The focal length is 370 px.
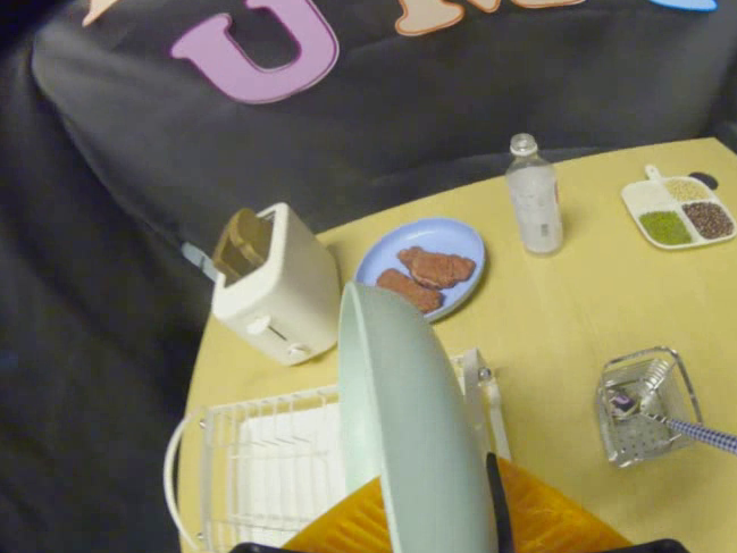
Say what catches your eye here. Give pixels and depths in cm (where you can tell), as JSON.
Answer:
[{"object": "dish rack", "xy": [261, 462], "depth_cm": 46.6}, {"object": "divided tray", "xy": [679, 210], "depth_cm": 38.3}, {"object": "bottle", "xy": [534, 197], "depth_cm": 39.4}, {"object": "spoon", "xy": [693, 432]}, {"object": "plate", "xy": [415, 441], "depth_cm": 8.0}, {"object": "toaster", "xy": [279, 287], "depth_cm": 44.5}]

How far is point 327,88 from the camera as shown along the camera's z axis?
0.645 metres

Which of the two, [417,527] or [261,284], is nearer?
[417,527]

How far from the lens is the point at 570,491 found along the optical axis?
0.263 metres

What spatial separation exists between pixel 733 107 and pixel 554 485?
2.822 ft

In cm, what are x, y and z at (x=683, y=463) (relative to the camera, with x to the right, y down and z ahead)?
(29.2, 20.5, 21.5)

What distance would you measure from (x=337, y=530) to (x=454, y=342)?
38.6cm

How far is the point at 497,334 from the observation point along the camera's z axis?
0.424 metres

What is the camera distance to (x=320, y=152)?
30.85 inches

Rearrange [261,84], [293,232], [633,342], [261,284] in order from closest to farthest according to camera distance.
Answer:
[633,342], [261,284], [293,232], [261,84]

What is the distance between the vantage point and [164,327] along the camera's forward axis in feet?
2.682

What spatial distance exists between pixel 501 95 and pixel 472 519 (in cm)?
74.0

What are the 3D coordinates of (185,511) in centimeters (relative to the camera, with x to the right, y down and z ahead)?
(-38.4, 45.9, 49.1)

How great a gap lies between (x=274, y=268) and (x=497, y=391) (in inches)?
12.28

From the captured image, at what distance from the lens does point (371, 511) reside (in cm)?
9.1

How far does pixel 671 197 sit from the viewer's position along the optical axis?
40.4 cm

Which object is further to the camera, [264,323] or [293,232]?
[293,232]

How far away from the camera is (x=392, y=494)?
0.226 ft
